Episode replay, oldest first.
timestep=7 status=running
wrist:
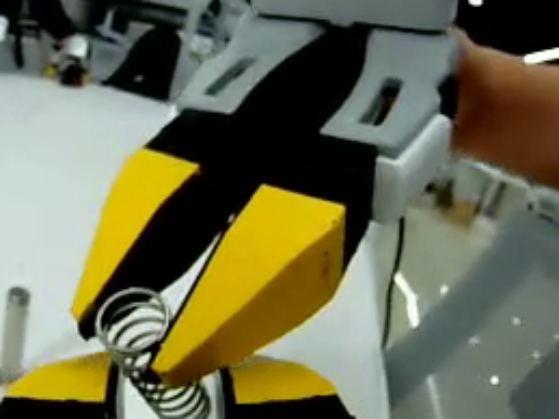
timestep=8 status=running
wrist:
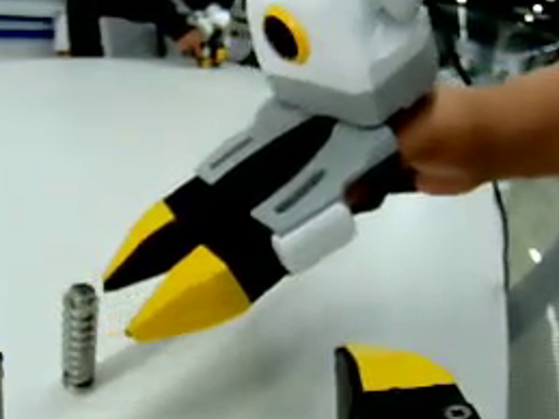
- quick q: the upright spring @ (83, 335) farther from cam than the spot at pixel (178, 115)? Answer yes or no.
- No
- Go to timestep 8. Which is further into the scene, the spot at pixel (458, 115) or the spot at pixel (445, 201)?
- The spot at pixel (445, 201)
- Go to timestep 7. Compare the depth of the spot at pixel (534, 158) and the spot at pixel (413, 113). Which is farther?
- The spot at pixel (534, 158)
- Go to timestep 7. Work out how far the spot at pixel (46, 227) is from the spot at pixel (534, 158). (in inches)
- 15.7 in
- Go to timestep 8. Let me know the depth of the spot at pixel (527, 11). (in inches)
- 179.7 in
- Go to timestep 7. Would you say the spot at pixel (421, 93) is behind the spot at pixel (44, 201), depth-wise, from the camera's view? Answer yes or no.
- No
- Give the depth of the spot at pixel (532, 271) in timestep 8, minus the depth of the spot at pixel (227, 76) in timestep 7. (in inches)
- 9.2 in
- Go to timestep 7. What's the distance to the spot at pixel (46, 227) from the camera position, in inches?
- 15.3 in
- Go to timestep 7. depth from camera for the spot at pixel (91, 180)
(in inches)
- 22.3 in
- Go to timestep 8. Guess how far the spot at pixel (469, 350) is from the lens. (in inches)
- 11.9 in
